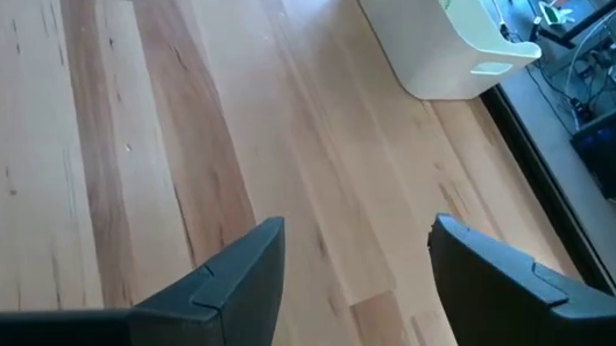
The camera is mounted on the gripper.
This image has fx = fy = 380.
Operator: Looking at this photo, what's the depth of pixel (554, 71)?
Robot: About 282.0 centimeters
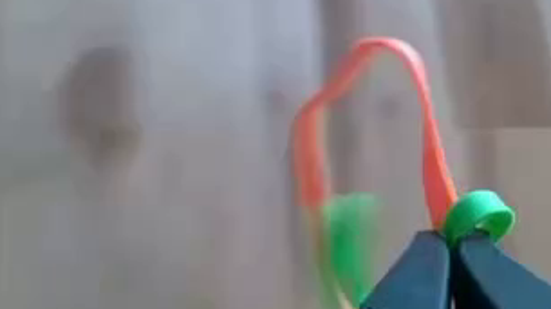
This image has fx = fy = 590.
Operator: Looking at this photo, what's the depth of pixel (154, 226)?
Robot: About 16.7 centimeters
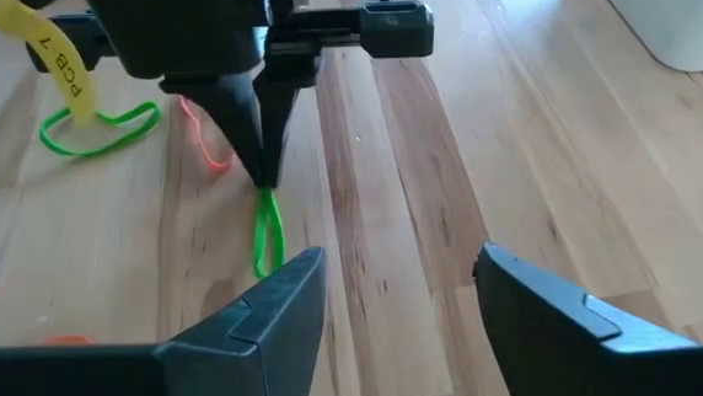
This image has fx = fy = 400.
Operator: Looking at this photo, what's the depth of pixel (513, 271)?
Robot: About 8.4 centimeters
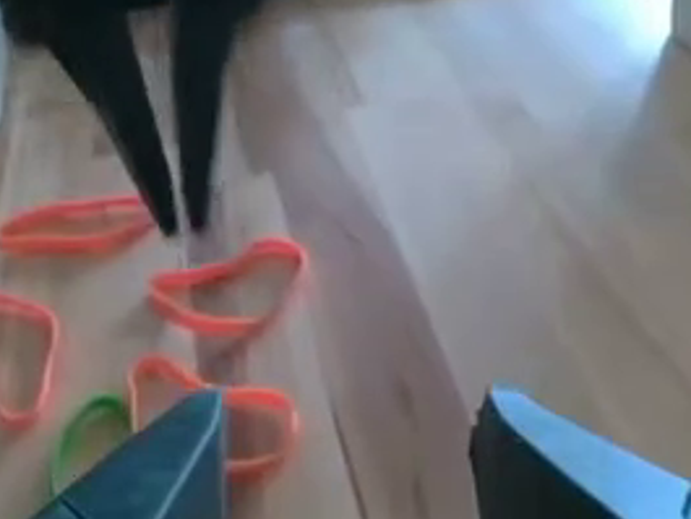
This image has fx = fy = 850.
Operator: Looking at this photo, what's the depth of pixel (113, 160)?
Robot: About 41.7 centimeters
